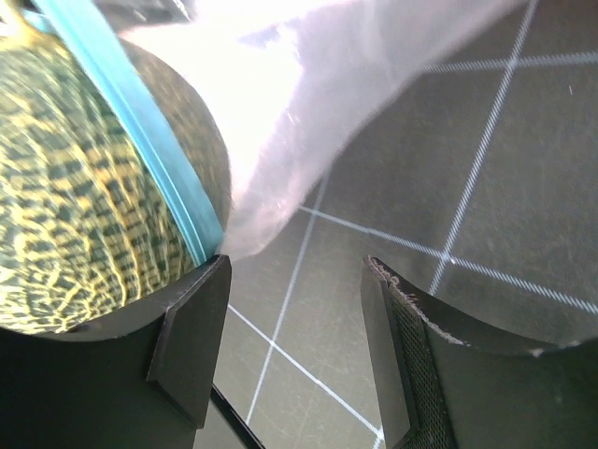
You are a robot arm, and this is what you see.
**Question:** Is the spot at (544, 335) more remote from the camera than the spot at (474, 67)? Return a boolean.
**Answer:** False

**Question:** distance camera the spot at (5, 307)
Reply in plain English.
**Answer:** Along the camera's viewing axis, the spot at (5, 307) is 11.1 centimeters out.

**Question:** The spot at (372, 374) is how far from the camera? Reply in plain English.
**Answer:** The spot at (372, 374) is at a depth of 21.9 centimeters.

